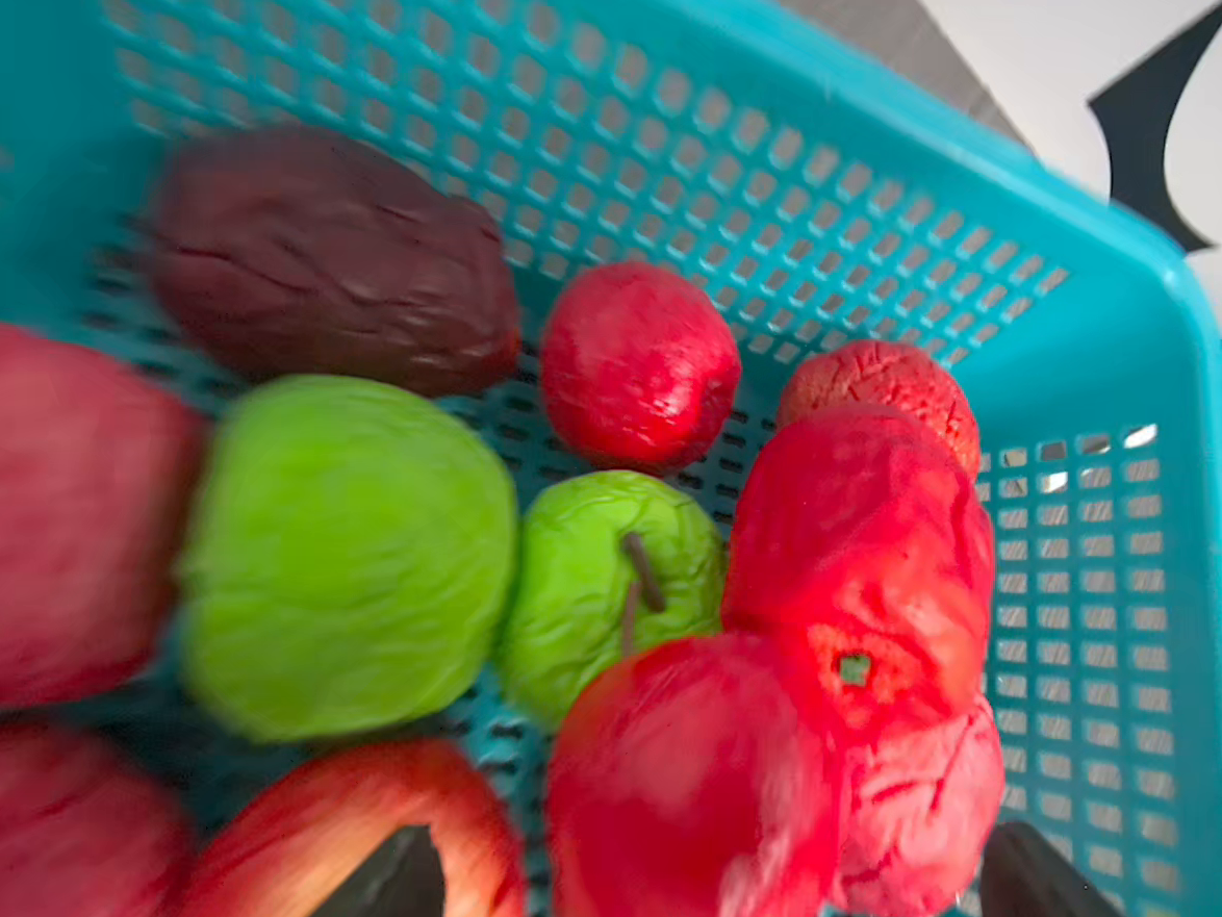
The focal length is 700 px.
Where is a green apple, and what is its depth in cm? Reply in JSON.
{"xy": [573, 590], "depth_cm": 15.5}
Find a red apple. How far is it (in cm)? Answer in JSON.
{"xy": [642, 364], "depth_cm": 17.4}
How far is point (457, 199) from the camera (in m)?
0.173
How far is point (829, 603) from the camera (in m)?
0.145
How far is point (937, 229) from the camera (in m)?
0.189
